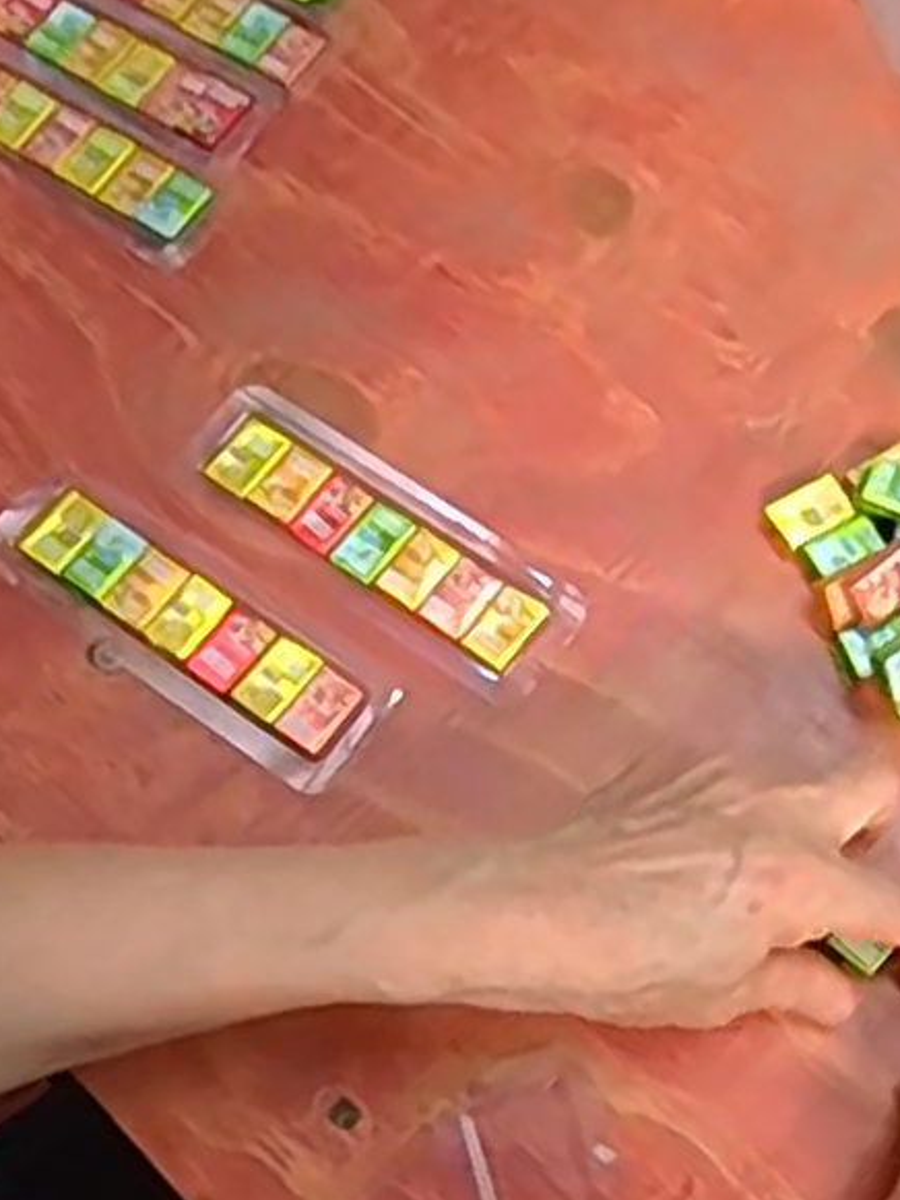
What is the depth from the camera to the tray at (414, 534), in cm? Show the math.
Edges: (228, 416), (554, 645)
True span parallel to the image plane ≈ 12.8 cm
Apparent span = √((554 - 228)² + (645 - 416)²) = 398 px
Focal length ≈ 1370 px
Depth = focal length · true span / apparent span = 1370 · 12.8 / 398 = 44.1 cm
